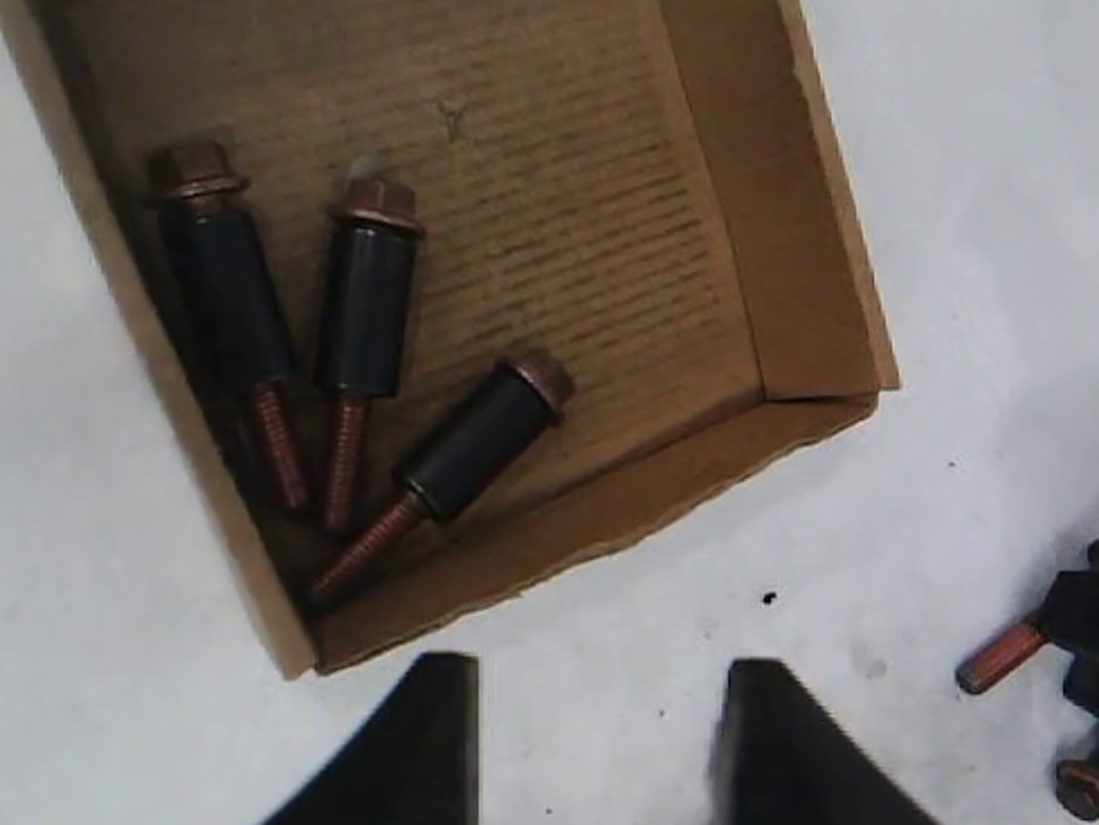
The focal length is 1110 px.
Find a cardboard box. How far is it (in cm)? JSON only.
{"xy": [792, 221], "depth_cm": 26.8}
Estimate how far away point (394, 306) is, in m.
0.238
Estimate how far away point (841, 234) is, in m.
0.258
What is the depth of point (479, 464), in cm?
24.8
